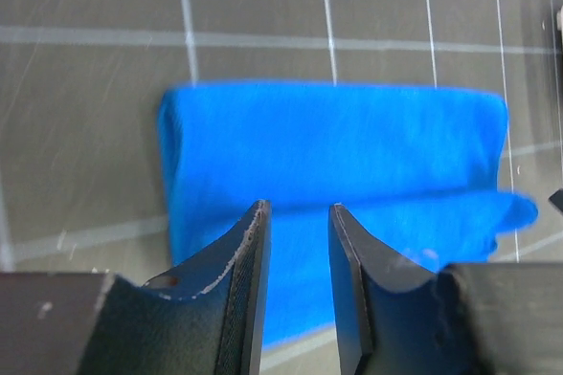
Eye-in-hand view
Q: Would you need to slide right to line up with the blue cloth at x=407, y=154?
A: Yes
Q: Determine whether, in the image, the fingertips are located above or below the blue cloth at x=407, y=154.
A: Below
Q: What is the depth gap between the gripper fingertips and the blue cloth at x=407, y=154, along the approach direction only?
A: 12cm
